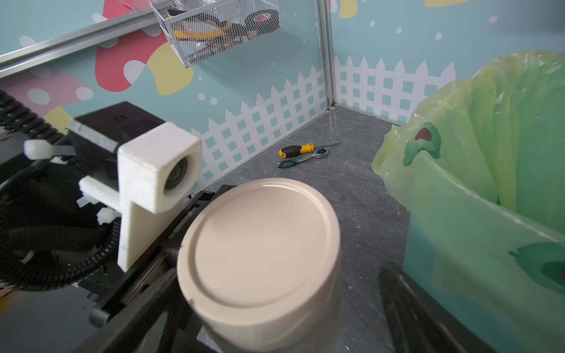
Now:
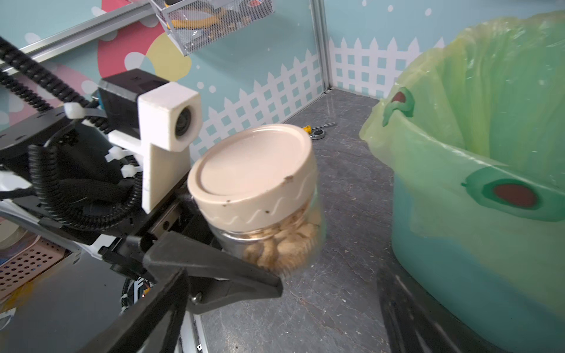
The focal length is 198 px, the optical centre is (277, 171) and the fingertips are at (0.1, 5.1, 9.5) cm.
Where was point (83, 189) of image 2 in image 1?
[44, 240]
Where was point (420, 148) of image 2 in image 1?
[454, 200]
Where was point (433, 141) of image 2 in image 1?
[474, 197]
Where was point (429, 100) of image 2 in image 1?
[456, 138]
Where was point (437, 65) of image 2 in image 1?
[465, 98]
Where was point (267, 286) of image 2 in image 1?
out of view
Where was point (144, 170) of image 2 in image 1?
[122, 227]
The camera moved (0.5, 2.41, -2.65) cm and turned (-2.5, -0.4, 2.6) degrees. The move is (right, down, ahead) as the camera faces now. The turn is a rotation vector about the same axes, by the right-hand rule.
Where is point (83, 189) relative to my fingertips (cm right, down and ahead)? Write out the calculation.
Same point in image 1: (44, 240)
Lens distortion: small
With the camera's turn undone = (44, 240) rotated by (2.5, 0.4, -2.6) degrees = (54, 240)
Shift in y = 240 − 189 = 51 px
Pixels from centre = 240 − 171 = 69 px
Depth = (focal length × move down − pixels from centre × move ahead) ÷ shift = (198 × 2.41 − 69 × (-2.65)) ÷ 51 = (477.18 − (-182.85)) ÷ 51 = 660.03 ÷ 51 = 12.9 cm
Right of the camera = (x − centre x) × depth ÷ focal length = (83 − 277) × 12.9 ÷ 198 = -12.6 cm
Down from the camera = (y − centre y) × depth ÷ focal length = (189 − 171) × 12.9 ÷ 198 = 1.2 cm
Offset = (right, down, depth) − fingertips = (-12.6, 1.2, 12.9) − (0.1, 5.1, 9.5) = (-12.7, -3.9, 3.4) cm
Would the fingertips close on that exact spot? no
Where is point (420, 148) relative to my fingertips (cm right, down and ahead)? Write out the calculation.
Same point in image 1: (454, 200)
Lens distortion: small
With the camera's turn undone = (454, 200) rotated by (2.5, 0.4, -2.6) degrees = (457, 183)
Shift in x = 457 − 420 = 37 px
Pixels from centre = 457 − 277 = 180 px
Depth = (focal length × move right − pixels from centre × move ahead) ÷ shift = (198 × 0.5 − 180 × (-2.65)) ÷ 37 = (99 − (-477)) ÷ 37 = 576 ÷ 37 = 15.6 cm
Right of the camera = (x − centre x) × depth ÷ focal length = (420 − 277) × 15.6 ÷ 198 = 11.3 cm
Down from the camera = (y − centre y) × depth ÷ focal length = (148 − 171) × 15.6 ÷ 198 = -1.8 cm
Offset = (right, down, depth) − fingertips = (11.3, -1.8, 15.6) − (0.1, 5.1, 9.5) = (11.2, -6.9, 6.1) cm
Would the fingertips close on that exact spot? no
